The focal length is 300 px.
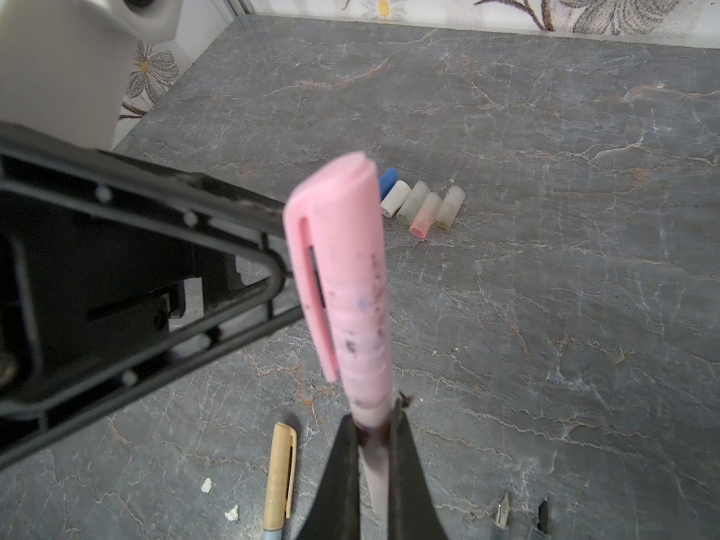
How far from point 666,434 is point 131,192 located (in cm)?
26.3

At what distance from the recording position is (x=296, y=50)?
0.45m

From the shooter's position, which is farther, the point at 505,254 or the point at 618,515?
the point at 505,254

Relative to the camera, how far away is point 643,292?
0.20 m

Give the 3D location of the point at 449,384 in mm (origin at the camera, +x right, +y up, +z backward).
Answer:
(63, -74, -213)

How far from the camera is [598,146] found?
9.66 inches

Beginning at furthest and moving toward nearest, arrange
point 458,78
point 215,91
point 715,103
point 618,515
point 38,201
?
point 215,91, point 458,78, point 715,103, point 618,515, point 38,201

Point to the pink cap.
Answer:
[340,261]

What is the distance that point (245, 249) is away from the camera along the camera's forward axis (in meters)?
0.07

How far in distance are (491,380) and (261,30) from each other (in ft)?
1.94

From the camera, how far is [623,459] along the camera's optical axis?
170mm

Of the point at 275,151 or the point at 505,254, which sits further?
the point at 275,151

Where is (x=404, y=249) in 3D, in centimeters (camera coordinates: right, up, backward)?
(4.0, 1.8, -26.4)

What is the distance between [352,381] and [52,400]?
0.06 m

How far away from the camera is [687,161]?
0.22 metres

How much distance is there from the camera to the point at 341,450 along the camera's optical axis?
0.08 m

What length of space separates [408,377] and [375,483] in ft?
0.52

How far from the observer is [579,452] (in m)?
0.18
